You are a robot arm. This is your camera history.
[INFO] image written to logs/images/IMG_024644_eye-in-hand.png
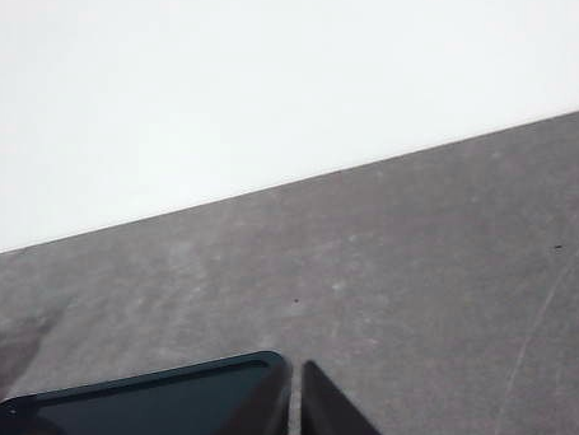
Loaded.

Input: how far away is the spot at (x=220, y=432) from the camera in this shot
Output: Approx. 89 millimetres.
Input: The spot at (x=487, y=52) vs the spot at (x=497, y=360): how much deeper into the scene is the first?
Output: Approx. 302 millimetres.
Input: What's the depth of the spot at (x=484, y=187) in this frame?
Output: Approx. 600 millimetres.
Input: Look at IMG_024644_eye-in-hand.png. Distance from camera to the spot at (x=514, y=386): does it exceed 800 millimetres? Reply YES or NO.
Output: NO.
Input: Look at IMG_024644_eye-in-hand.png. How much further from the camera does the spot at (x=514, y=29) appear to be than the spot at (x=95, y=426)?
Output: Approx. 237 millimetres.
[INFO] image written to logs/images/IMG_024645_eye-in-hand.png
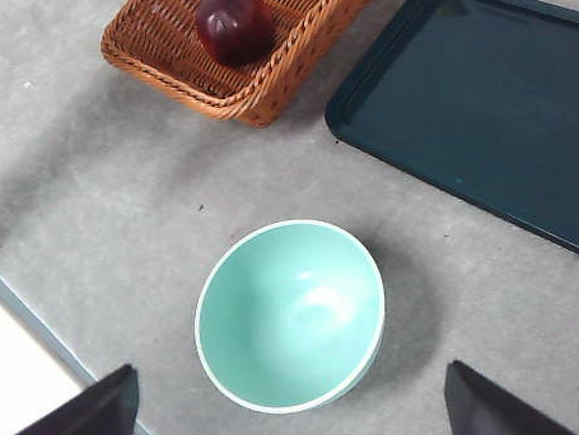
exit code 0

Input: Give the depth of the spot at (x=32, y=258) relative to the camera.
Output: Approx. 507 millimetres.
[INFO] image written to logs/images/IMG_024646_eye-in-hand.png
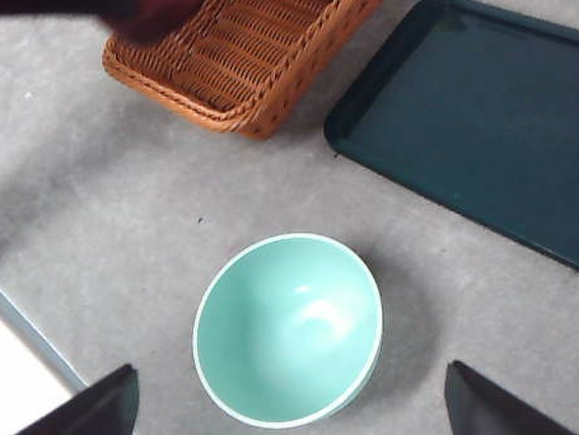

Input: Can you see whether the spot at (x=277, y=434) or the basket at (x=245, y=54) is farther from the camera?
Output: The basket at (x=245, y=54).
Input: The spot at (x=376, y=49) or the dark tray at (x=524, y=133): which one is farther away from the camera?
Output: The spot at (x=376, y=49).
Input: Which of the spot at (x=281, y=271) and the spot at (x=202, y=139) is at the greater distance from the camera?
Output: The spot at (x=202, y=139).
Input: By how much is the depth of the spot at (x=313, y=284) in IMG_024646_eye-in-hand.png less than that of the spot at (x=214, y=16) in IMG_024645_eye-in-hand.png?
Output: 90 millimetres.
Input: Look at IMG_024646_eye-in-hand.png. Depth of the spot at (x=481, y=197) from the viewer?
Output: Approx. 388 millimetres.
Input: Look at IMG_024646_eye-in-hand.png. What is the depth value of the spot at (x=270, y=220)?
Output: Approx. 445 millimetres.
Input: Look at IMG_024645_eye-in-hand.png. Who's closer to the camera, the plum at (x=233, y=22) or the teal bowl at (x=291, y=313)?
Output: The teal bowl.
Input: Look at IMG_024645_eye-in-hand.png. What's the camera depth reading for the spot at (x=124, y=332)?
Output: Approx. 438 millimetres.
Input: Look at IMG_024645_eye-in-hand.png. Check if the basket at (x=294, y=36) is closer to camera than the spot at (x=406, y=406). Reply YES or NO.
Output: NO.
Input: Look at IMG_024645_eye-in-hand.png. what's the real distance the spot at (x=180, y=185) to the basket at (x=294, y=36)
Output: Approx. 154 millimetres.
